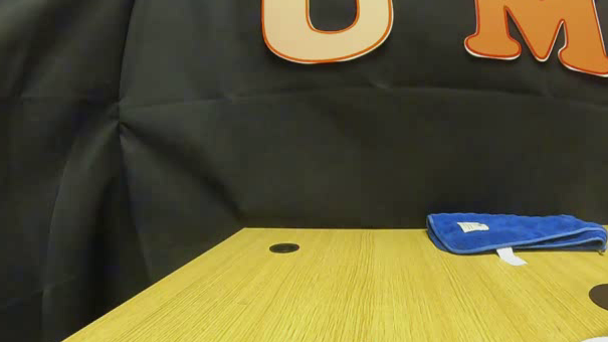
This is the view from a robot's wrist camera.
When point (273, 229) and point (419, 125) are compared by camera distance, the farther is point (273, 229).
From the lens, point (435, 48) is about 568 millimeters away.
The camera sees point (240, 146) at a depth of 701 millimeters.
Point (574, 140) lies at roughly 496 millimeters from the camera.
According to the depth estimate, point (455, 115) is 580 millimeters from the camera.
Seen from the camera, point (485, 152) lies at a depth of 573 millimeters.
